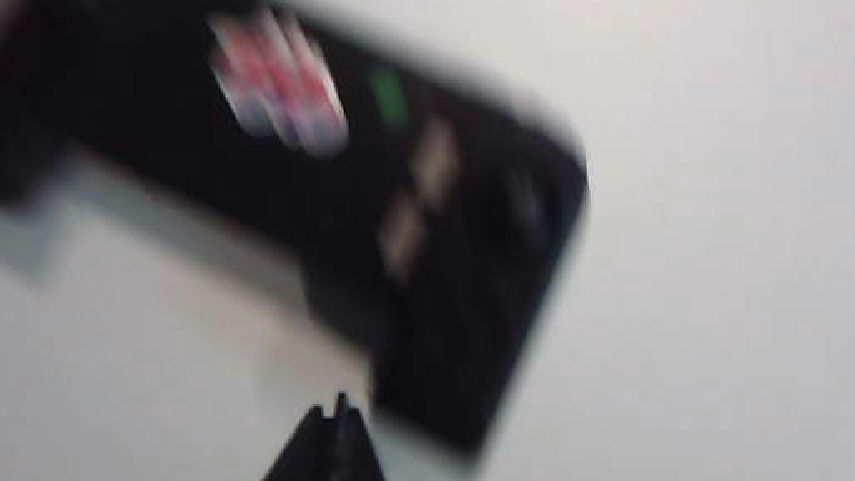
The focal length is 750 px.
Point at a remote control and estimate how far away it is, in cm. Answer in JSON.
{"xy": [426, 207], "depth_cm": 24.3}
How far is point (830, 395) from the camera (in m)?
0.25
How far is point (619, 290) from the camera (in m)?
0.26
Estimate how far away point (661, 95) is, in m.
0.27
